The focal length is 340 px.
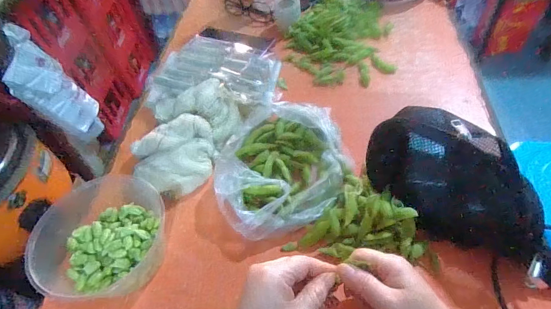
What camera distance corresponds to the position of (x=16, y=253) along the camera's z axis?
38.82 inches

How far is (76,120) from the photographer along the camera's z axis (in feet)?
3.800

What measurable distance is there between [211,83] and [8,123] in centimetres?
75.1

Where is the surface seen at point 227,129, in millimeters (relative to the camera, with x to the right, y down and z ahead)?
(-71, -36, 509)

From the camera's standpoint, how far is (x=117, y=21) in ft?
5.412

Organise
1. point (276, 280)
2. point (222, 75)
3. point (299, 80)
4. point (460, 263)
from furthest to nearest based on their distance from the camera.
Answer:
point (299, 80), point (222, 75), point (460, 263), point (276, 280)

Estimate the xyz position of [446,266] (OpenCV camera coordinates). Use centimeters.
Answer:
(19.5, 12.9, 37.8)

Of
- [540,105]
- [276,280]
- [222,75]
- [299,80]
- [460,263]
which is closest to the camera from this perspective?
[276,280]

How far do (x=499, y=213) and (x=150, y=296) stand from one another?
41.1 centimetres

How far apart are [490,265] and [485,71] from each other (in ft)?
6.101

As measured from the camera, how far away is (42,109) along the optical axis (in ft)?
3.492

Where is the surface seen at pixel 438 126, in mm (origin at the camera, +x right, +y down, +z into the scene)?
(195, -34, 400)

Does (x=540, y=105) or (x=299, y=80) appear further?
(x=540, y=105)

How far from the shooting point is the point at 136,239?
40.2 centimetres

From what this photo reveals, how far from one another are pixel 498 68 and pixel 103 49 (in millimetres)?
2030

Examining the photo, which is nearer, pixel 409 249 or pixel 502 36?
pixel 409 249

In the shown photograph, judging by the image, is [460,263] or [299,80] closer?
[460,263]

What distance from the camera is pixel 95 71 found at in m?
1.512

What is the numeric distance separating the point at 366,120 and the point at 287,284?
32.2cm

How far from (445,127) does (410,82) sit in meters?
0.210

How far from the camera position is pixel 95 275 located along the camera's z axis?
0.394 meters

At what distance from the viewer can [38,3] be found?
48.25 inches

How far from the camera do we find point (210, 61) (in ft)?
1.912
